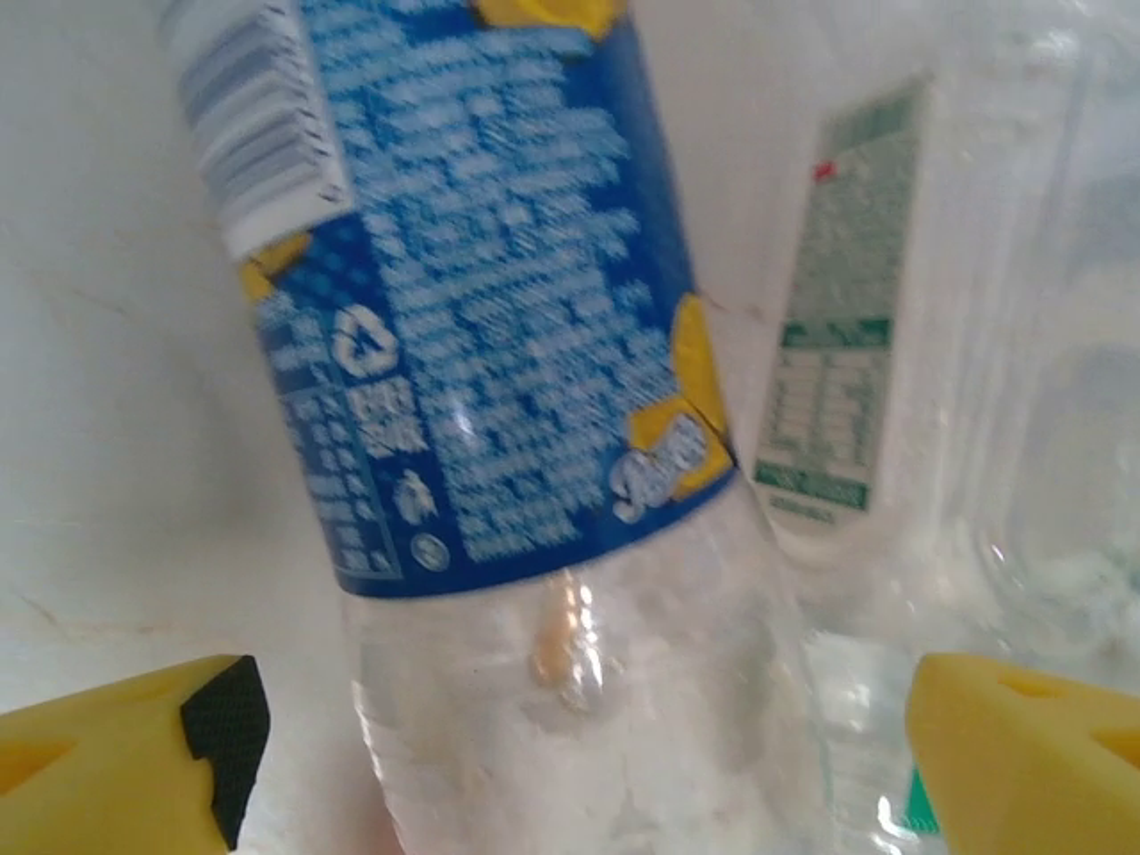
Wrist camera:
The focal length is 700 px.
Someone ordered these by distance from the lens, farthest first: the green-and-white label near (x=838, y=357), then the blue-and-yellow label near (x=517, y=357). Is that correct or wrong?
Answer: Correct
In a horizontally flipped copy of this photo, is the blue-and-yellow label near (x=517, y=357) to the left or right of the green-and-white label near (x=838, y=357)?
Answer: Right
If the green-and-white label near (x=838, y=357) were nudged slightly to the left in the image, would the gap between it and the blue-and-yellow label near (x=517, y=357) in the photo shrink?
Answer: Yes
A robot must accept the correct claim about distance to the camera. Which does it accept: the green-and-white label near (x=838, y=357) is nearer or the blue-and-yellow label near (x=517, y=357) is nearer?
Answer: The blue-and-yellow label is nearer
